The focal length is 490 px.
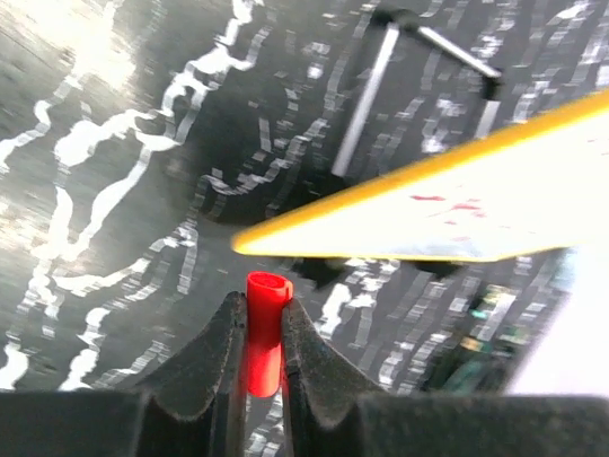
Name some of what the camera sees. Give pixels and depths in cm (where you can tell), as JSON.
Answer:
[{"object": "wire stand", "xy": [458, 52]}, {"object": "red marker cap", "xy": [264, 334], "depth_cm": 13.2}]

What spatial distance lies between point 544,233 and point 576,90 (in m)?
0.251

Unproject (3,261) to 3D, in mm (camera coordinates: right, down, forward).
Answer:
(-124, 13, 191)

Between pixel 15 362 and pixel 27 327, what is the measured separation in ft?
0.060

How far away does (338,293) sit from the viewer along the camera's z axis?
0.358 metres

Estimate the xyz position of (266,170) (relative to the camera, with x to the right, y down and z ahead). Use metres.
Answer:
(-0.021, -0.031, 0.270)

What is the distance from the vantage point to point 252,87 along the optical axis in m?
0.244

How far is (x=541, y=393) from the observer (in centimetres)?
76.7

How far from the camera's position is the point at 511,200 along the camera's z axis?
22.0cm

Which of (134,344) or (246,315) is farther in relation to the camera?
(134,344)

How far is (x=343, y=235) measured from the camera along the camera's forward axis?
0.787 feet

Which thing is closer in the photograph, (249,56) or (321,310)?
(249,56)

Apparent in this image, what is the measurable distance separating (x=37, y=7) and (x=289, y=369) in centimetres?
16.1

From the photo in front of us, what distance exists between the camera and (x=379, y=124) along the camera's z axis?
1.048 feet

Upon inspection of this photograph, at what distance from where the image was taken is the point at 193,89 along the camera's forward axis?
0.222 m

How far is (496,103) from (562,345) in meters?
0.528

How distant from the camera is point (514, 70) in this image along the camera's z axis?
0.410 metres
